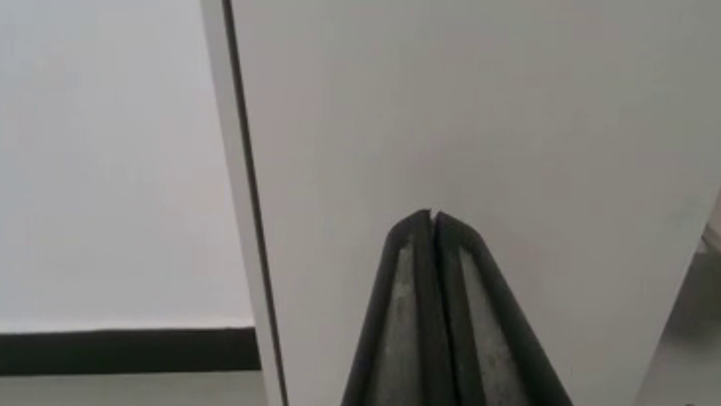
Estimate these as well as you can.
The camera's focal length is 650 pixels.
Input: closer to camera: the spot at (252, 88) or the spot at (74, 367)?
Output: The spot at (252, 88)
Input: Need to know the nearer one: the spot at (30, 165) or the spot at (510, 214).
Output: The spot at (510, 214)
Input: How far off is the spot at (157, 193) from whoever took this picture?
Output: ~0.740 metres
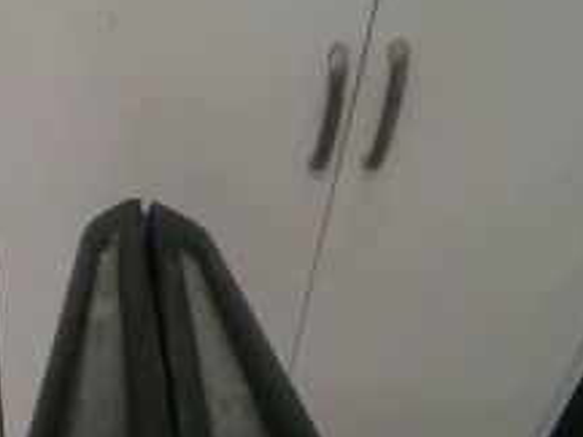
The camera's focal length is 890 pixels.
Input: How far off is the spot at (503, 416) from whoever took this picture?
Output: ~0.968 metres
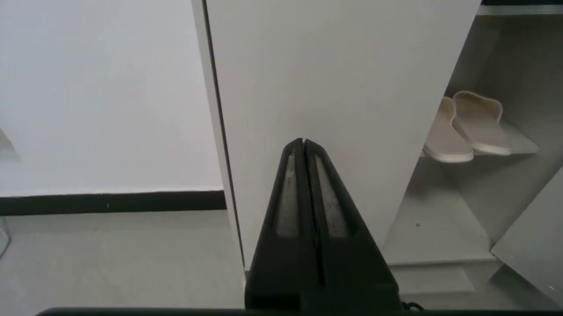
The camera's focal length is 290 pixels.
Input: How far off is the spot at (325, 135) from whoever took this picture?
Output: ~0.373 metres
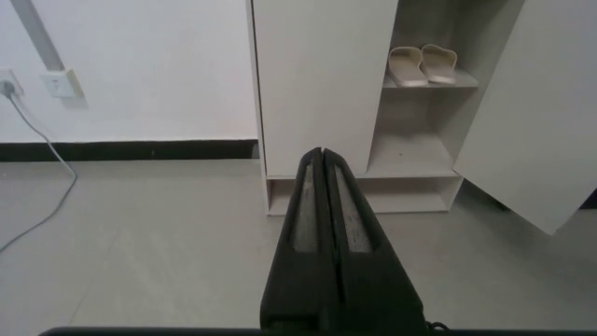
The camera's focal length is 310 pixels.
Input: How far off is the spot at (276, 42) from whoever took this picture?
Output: ~0.611 metres
